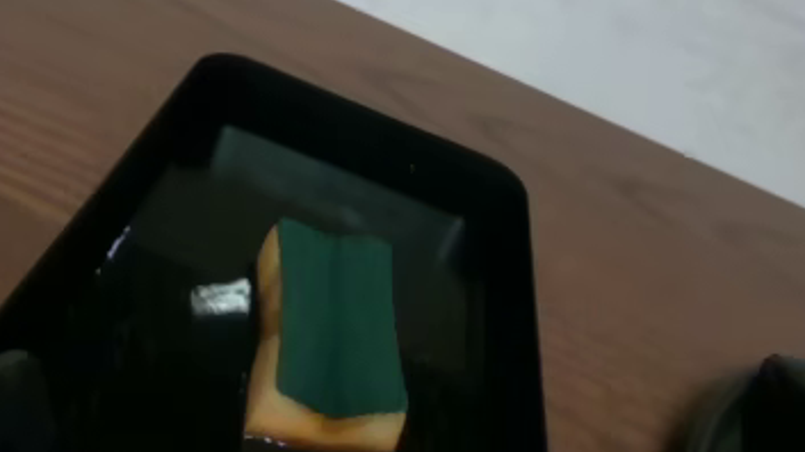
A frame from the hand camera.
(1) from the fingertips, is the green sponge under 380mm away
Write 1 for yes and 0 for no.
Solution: 1
